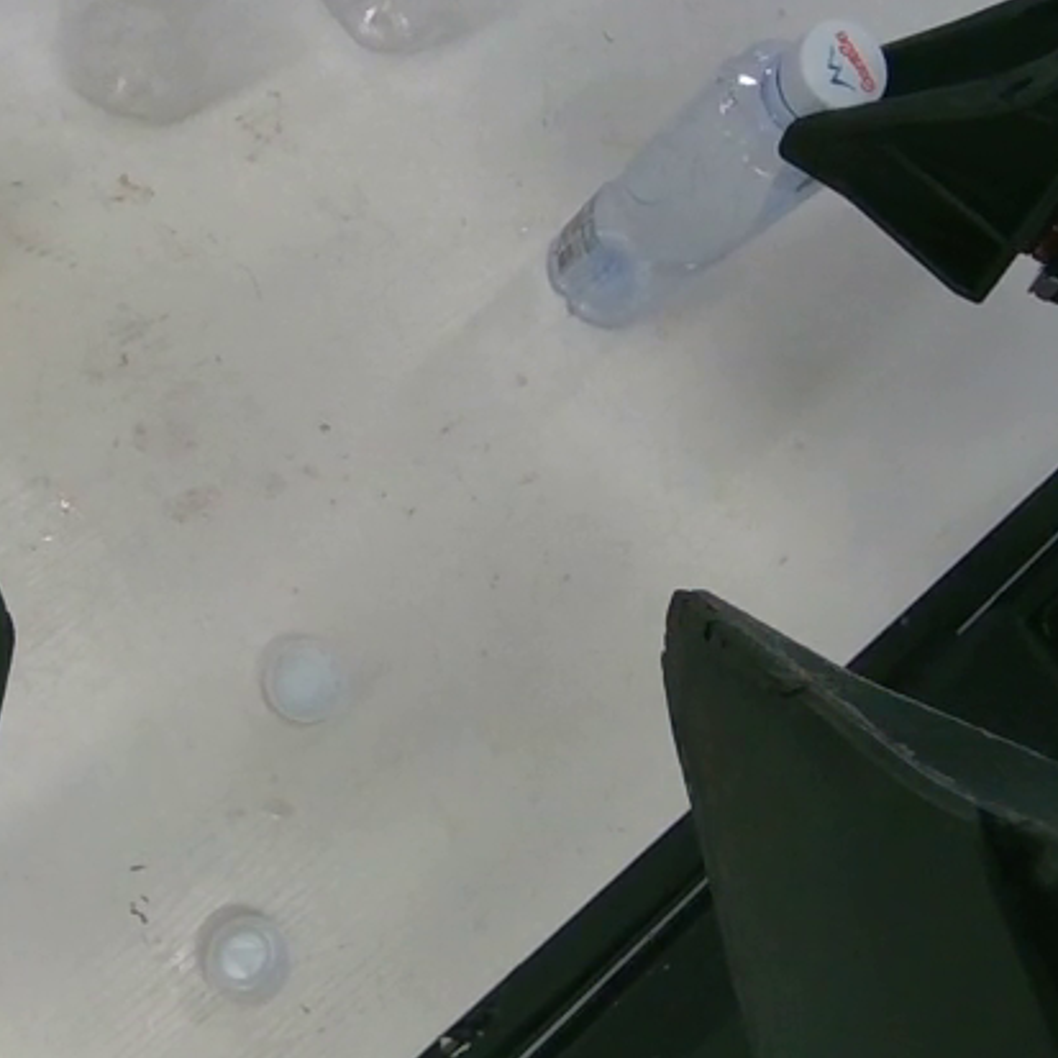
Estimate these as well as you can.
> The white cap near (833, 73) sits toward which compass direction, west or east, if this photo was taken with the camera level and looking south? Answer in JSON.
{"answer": "west"}
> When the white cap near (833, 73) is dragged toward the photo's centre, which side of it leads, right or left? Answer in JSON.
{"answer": "left"}
